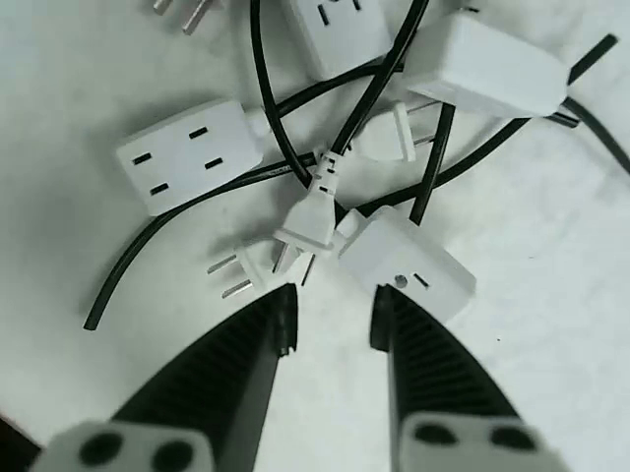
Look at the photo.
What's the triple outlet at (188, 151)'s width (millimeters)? approx. 30 mm
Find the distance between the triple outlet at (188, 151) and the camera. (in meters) approx. 0.163 m
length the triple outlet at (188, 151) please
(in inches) approx. 1.9 in
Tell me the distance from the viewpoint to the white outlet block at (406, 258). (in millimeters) approx. 164 mm
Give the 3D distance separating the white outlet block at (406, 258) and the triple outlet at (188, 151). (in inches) approx. 3.5 in
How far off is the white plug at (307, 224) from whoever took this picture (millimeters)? approx. 174 mm
